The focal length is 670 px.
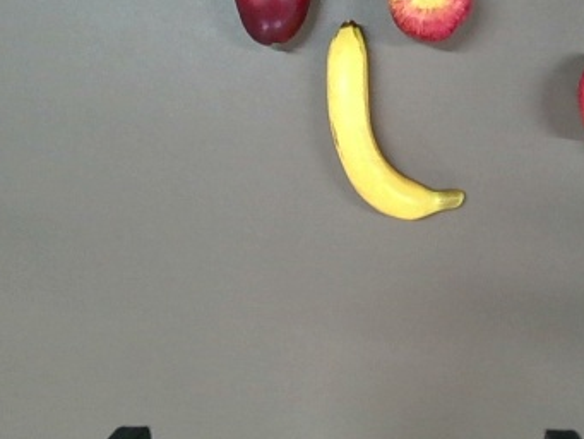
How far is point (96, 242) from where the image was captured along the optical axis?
690 mm

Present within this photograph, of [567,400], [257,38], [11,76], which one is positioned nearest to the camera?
[257,38]

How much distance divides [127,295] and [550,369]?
0.43 metres

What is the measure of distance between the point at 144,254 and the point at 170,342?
0.09 metres

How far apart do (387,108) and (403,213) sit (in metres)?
0.10

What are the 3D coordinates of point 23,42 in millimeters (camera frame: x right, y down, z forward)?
(-250, -167, 662)

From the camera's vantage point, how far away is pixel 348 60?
572 millimetres

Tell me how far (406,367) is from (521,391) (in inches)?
4.59

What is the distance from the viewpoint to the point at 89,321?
0.71 m

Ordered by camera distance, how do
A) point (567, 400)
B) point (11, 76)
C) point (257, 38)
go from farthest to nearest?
point (11, 76) → point (567, 400) → point (257, 38)

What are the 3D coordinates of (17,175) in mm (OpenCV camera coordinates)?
(-264, -43, 692)

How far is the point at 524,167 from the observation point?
1.942ft

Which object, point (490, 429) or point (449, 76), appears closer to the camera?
point (449, 76)

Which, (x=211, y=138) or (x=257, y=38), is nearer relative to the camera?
(x=257, y=38)

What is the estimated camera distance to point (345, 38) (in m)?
0.57

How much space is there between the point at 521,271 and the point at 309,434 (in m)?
0.27

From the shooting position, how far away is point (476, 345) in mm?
635

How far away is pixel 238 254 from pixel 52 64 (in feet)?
0.82

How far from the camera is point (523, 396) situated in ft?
2.09

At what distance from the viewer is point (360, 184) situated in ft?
1.94

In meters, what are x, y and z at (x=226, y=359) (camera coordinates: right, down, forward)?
(-0.064, 0.141, 0.689)

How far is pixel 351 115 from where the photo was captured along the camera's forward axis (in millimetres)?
578
